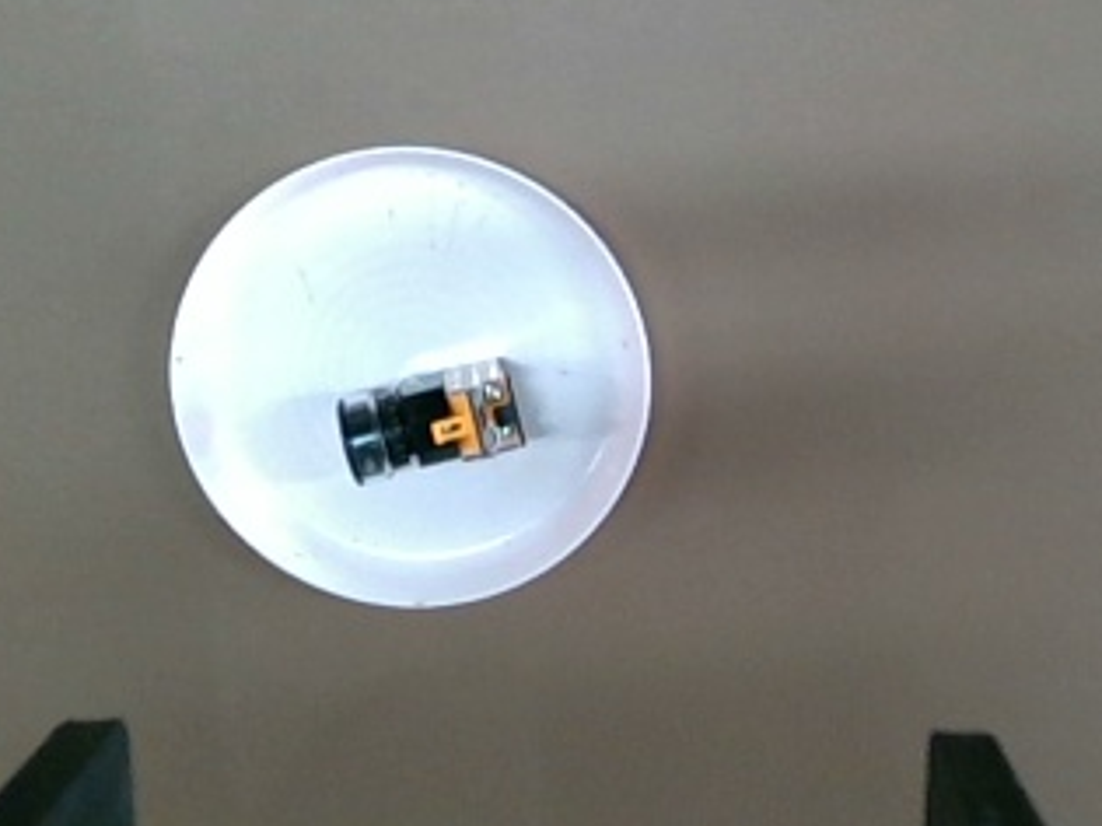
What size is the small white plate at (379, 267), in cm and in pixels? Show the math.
True size ≈ 18.5 cm
Edge pixels: (173, 376), (648, 376)
Size in the image = 648 − 173 = 475 px
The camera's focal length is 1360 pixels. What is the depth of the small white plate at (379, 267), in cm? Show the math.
Depth = focal length × true size ÷ size in the image = 1360 × 18.5 ÷ 475 = 53.0 cm
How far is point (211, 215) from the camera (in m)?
0.528
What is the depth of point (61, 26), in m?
0.512
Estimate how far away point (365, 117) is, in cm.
52.2
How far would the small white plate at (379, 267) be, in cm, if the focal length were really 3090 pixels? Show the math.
Depth = focal length × true size ÷ size in the image = 3090 × 18.5 ÷ 475 = 120.3 cm
